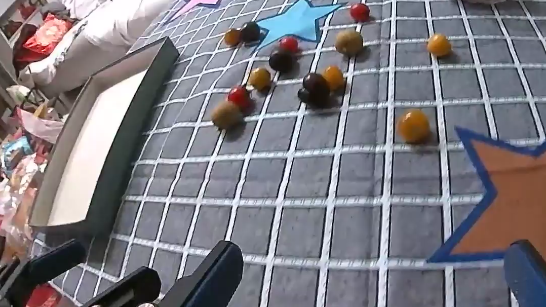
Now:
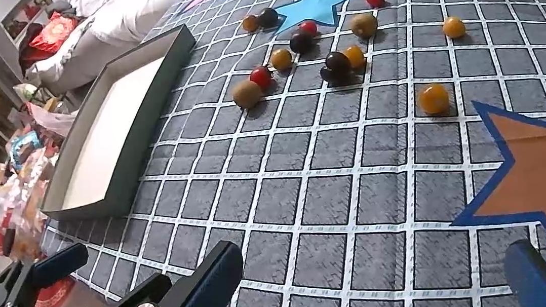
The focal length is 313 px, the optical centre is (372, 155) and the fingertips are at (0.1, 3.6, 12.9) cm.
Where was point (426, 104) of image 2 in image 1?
[405, 131]
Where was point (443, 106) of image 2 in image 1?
[424, 133]
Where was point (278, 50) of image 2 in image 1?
[257, 69]
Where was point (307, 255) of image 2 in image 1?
[280, 288]
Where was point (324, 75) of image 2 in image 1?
[302, 97]
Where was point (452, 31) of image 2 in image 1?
[437, 48]
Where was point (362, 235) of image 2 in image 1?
[334, 271]
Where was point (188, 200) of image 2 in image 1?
[166, 223]
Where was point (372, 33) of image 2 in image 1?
[354, 50]
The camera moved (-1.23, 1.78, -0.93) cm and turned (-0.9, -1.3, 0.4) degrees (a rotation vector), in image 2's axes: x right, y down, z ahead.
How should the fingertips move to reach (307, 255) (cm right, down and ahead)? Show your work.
Same point in image 1: (280, 288)
Lens distortion: too large to triangulate
Estimated depth ≈ 19.4 cm
Right of the camera ≈ -4.2 cm
Down from the camera ≈ 6.5 cm
Offset = (right, down, depth) - fingertips = (-4.2, 6.5, 19.4) - (0.1, 3.6, 12.9) = (-4.3, 2.9, 6.5) cm
Between the fingers? no
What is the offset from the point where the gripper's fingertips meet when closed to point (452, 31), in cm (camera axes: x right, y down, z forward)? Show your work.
Same point in image 1: (437, 48)
Lens distortion: too large to triangulate
Estimated depth ≈ 27.4 cm
Right of the camera ≈ 7.6 cm
Down from the camera ≈ -11.9 cm
Offset = (right, down, depth) - fingertips = (7.6, -11.9, 27.4) - (0.1, 3.6, 12.9) = (7.5, -15.5, 14.5) cm
Between the fingers? no
